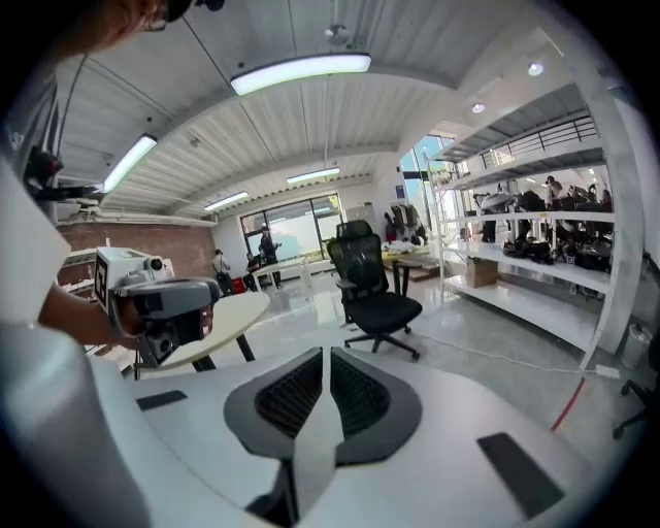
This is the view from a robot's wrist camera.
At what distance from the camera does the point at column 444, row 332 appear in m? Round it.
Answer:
roughly 1.3 meters
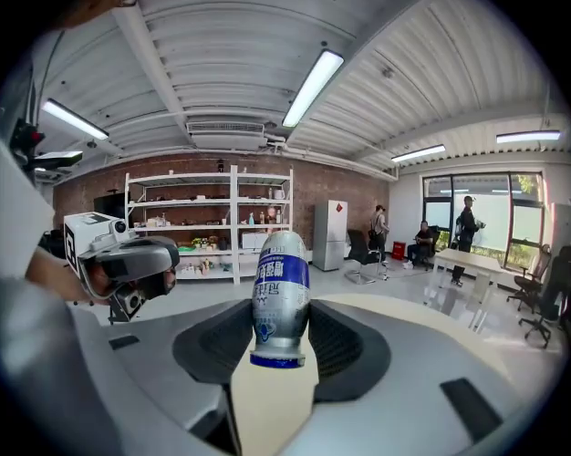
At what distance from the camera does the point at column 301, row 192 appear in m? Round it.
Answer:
roughly 3.1 meters
